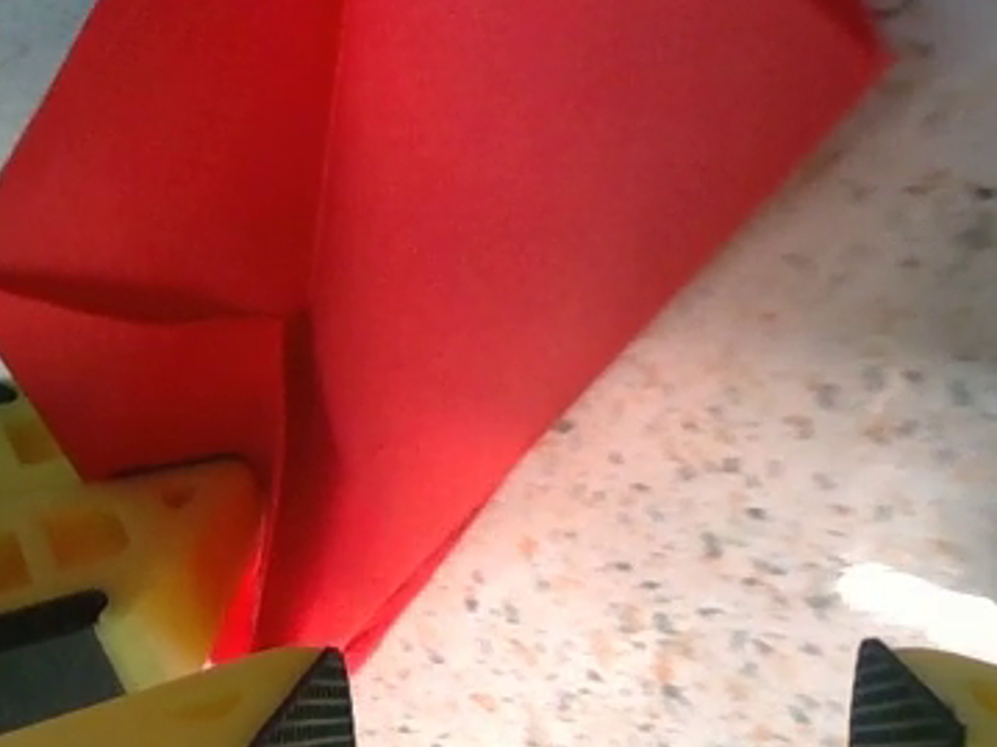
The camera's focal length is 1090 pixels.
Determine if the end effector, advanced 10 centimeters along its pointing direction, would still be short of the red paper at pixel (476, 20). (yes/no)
no
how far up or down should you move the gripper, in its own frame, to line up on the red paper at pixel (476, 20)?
up 4.7 centimeters
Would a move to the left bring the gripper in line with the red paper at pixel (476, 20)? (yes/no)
yes
